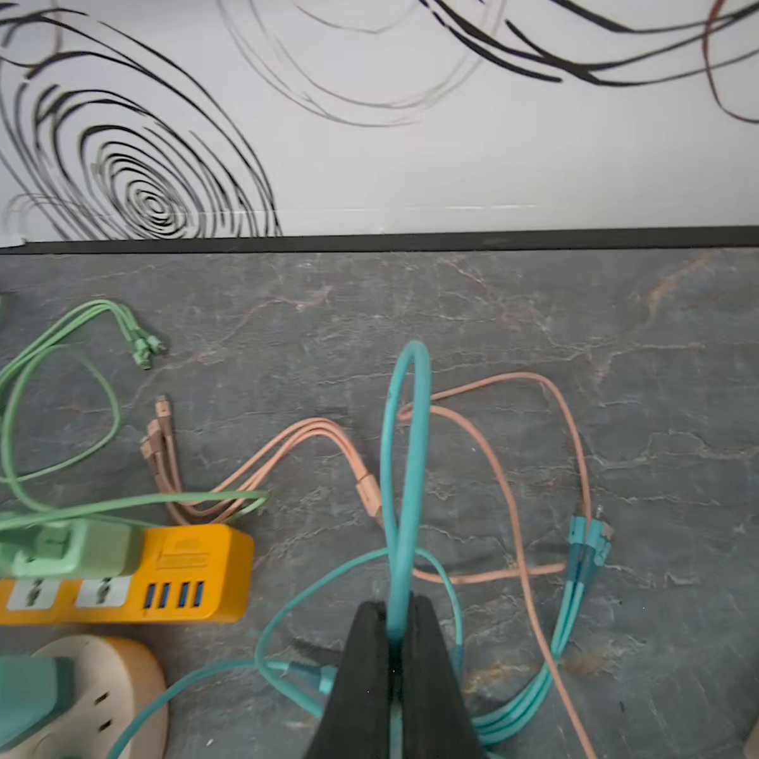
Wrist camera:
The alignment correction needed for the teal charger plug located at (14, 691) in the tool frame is 17.8 cm to the left and 13.0 cm down.
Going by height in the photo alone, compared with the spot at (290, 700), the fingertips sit higher.
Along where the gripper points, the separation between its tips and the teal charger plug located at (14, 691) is 5.8 cm.
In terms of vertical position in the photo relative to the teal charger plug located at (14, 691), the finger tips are further up.
